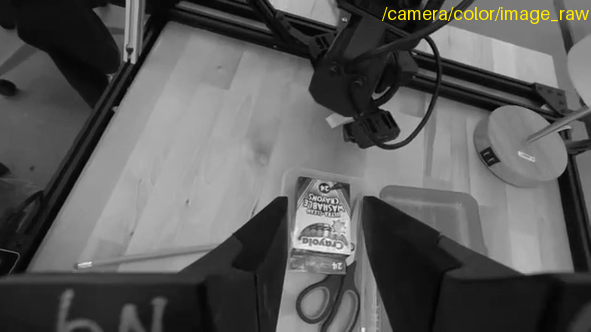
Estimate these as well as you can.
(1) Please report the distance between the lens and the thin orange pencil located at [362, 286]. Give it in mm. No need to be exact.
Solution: 373
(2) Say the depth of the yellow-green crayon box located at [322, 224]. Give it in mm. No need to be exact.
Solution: 372
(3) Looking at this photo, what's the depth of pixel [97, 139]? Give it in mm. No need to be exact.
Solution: 419
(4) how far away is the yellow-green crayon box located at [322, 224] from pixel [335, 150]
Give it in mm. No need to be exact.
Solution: 137
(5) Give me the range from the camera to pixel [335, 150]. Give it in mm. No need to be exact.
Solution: 464
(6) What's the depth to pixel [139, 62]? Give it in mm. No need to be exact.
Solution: 480
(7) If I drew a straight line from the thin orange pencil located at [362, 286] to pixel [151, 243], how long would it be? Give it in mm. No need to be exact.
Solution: 270
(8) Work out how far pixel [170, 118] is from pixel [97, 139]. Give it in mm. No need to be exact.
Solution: 103
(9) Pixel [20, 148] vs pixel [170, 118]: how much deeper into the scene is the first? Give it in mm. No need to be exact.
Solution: 746
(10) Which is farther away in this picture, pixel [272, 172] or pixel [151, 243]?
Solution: pixel [272, 172]
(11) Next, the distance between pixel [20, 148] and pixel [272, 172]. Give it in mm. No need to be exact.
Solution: 1324
